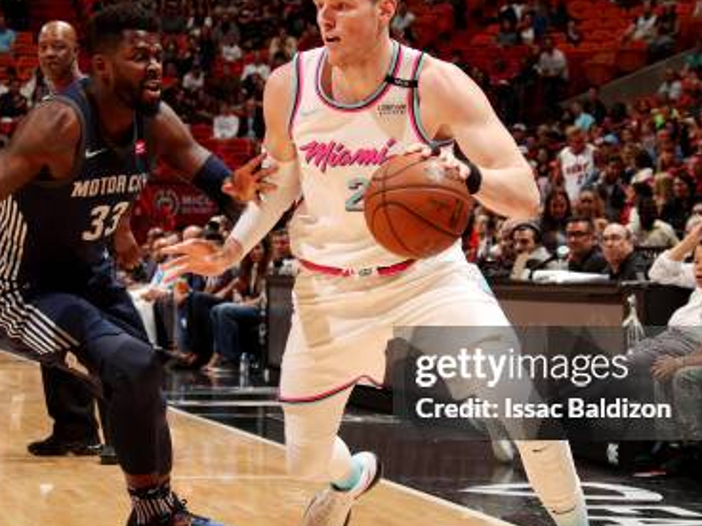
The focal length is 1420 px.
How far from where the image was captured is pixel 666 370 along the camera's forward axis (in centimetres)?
685

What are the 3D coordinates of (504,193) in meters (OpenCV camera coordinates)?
(0.44, -0.20, 4.08)

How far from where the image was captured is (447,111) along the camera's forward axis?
4.37m

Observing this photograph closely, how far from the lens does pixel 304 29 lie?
73.5 ft

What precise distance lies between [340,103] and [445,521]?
6.57 feet

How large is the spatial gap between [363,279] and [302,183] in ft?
1.32

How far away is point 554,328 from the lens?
8069 mm

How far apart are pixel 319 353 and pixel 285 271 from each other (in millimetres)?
7663

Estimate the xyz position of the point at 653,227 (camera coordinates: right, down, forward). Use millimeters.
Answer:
(2264, -265, 10750)

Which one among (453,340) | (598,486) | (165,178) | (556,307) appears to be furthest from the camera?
(165,178)

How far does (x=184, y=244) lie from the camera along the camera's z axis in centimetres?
461

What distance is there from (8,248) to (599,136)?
13.3 metres

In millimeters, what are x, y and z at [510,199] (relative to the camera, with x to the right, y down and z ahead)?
(456, -183, 4093)

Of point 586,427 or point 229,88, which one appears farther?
point 229,88

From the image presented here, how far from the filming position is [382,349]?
4432mm

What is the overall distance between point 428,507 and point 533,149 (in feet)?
39.7

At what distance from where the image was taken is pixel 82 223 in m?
4.83

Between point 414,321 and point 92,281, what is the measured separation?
4.11ft

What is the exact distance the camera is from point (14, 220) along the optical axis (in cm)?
488

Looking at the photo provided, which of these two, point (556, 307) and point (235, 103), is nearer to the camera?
point (556, 307)

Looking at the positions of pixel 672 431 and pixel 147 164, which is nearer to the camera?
pixel 147 164

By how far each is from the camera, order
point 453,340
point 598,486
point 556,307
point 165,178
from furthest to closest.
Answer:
point 165,178
point 556,307
point 598,486
point 453,340

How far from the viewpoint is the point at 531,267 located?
31.5 feet
